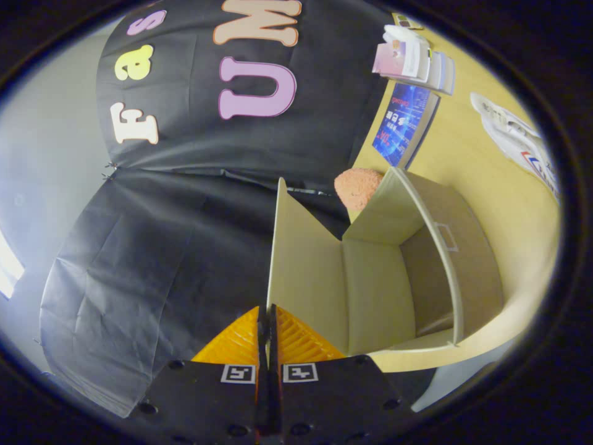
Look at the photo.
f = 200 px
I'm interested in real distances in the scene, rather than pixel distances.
The vector from point <351, 334> to point <371, 318> has a length of 2 in.
The vector from point <206, 112> to point <256, 227> has a length of 24 in.
The vector from point <300, 138> to point <164, 112> has a length of 25 in.
From the look of it, point <256, 227> is 32 in from the camera.
The distance from the camera to point <164, 112> minus the distance to point <371, 318> comes out to 14 in.
The z-distance from the camera to point <351, 334> is 10 in.
The estimated depth of point <300, 138> from the camera is 31 in.
